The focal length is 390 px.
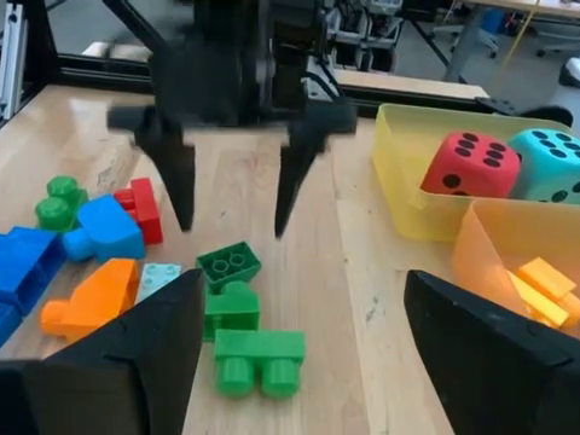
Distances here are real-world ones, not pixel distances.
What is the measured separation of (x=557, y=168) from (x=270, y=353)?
35.5 centimetres

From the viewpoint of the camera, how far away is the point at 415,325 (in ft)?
0.335

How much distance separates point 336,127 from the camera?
0.251m

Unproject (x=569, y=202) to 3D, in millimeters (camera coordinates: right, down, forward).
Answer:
(306, -17, 441)

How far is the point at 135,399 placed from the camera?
0.062 meters

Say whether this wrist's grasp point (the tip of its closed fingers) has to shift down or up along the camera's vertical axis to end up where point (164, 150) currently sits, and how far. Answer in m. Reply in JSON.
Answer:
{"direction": "up", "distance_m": 0.068}

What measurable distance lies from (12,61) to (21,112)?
0.067 metres

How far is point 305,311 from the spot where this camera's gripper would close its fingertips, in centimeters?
23.1

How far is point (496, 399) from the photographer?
0.237 ft

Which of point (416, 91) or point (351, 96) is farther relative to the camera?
point (416, 91)

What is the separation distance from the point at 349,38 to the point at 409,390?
2.023 meters

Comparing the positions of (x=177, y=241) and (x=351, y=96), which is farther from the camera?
(x=351, y=96)

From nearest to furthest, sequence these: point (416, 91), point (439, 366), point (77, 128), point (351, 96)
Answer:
1. point (439, 366)
2. point (77, 128)
3. point (351, 96)
4. point (416, 91)

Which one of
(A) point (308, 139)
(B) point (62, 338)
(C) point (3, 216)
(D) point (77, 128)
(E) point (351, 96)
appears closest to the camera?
(A) point (308, 139)

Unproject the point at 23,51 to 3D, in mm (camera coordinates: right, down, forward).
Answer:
(-358, -223, 507)

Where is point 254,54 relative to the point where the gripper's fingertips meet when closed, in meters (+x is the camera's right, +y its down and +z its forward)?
(-0.027, -0.116, 0.123)

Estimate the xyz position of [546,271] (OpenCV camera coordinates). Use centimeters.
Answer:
(23.0, 4.8, 36.0)

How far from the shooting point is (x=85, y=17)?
286.1 centimetres

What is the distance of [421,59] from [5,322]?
3423mm

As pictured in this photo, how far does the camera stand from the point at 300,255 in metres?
0.379

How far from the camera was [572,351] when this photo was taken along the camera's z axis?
65mm

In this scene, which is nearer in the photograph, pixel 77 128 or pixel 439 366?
pixel 439 366

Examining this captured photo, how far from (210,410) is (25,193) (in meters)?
0.297

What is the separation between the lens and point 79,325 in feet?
0.863

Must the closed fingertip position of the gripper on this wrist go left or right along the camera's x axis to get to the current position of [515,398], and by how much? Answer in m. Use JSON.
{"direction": "right", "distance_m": 0.033}

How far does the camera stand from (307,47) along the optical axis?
55.9 cm

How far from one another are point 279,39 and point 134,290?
40.4 centimetres
